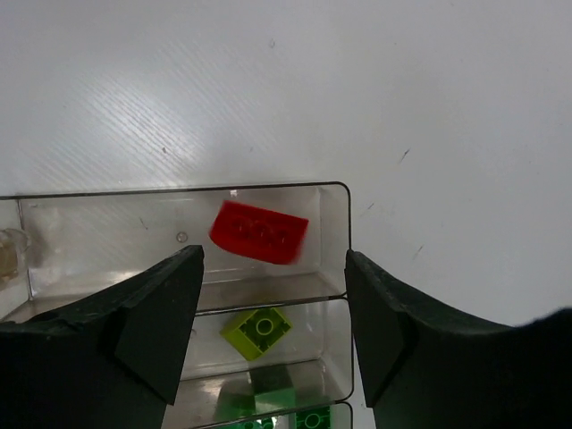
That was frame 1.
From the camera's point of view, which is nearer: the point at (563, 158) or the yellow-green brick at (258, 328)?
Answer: yellow-green brick at (258, 328)
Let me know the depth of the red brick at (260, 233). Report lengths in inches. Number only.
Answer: 10
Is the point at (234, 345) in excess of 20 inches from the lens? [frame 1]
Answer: No
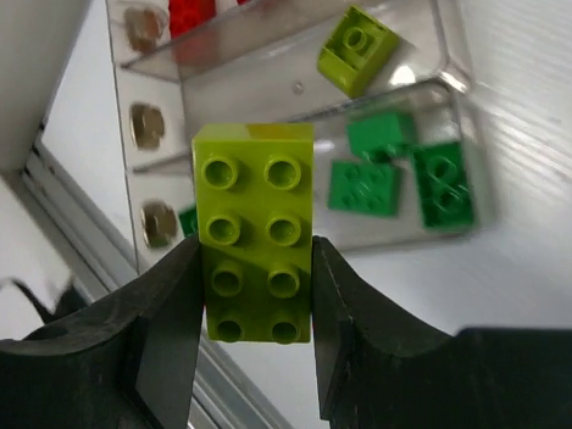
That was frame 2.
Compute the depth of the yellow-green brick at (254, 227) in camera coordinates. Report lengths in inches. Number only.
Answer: 5
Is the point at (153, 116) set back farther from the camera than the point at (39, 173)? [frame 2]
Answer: No
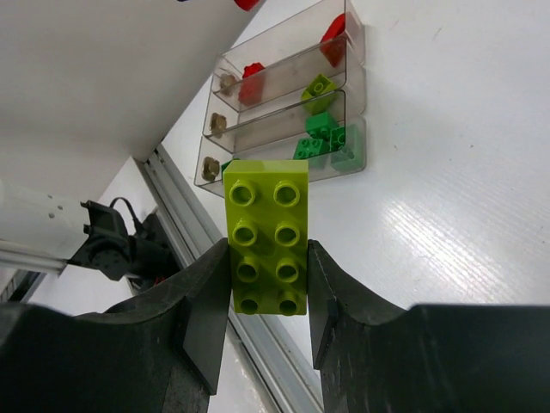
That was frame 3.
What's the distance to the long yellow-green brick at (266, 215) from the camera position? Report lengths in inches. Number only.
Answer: 5
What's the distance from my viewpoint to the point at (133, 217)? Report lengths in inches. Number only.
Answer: 24
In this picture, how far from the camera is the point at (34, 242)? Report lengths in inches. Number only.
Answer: 15
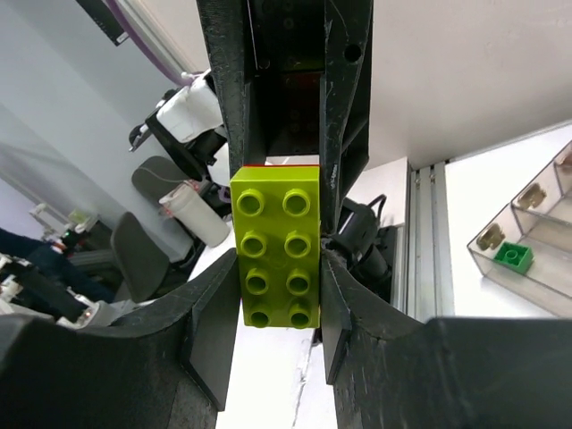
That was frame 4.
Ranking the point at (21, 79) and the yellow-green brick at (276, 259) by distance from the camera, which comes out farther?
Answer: point at (21, 79)
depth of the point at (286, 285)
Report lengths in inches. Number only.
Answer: 5
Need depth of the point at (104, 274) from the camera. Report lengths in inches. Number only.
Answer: 94
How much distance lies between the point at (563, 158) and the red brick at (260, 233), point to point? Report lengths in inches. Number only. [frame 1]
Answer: 13
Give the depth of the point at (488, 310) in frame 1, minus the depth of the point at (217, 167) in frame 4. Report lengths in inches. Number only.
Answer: -7
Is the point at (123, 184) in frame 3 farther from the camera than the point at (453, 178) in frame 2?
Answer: Yes
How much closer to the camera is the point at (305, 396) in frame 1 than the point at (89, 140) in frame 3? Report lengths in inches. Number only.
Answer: 16
